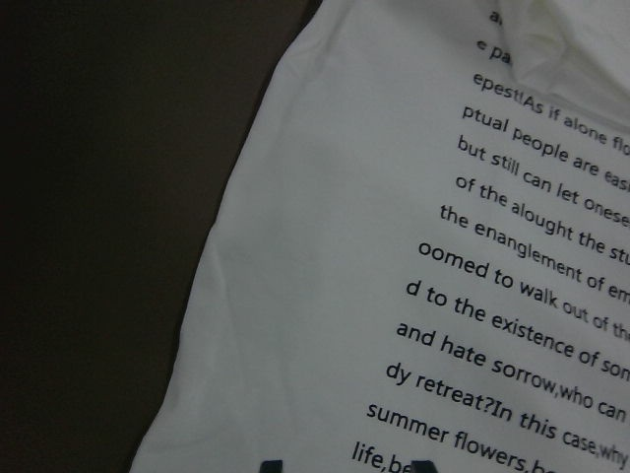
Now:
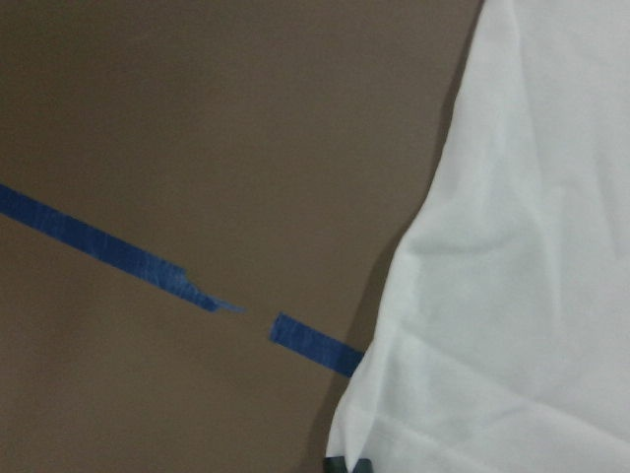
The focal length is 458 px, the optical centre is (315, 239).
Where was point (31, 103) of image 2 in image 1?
out of view
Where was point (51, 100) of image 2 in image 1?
out of view
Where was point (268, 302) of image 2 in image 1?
out of view
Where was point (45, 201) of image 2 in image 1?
out of view
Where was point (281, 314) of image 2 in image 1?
out of view
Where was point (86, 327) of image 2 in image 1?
out of view
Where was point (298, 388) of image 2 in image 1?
out of view
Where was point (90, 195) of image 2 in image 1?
out of view
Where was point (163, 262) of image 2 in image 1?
out of view
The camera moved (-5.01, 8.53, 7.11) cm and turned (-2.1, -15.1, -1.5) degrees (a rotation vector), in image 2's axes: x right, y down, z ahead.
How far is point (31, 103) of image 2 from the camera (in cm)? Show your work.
Match in image 1: out of view, so can't triangulate
Estimated depth ≈ 17.7 cm
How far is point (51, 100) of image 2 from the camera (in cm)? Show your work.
Match in image 1: out of view, so can't triangulate
Estimated depth ≈ 17.6 cm
